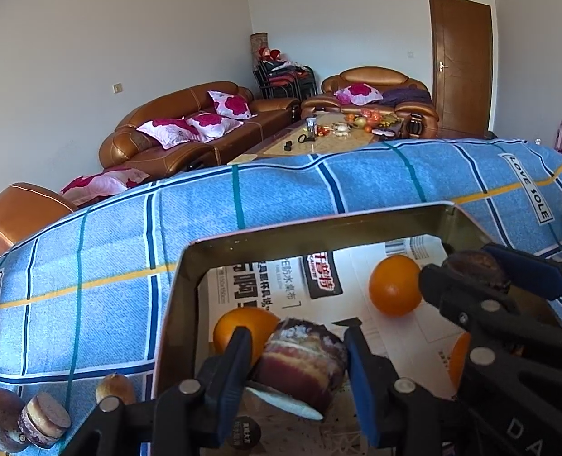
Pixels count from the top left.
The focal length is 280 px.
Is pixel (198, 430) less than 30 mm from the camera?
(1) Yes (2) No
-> 2
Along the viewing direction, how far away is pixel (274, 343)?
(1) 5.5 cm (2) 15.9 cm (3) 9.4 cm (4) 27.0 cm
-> 3
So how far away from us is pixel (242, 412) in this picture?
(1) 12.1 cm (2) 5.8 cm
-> 1
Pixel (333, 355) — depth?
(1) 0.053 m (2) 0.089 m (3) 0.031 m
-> 2
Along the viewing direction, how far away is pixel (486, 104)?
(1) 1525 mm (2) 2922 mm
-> 2
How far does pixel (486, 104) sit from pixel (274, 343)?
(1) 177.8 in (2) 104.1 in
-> 1
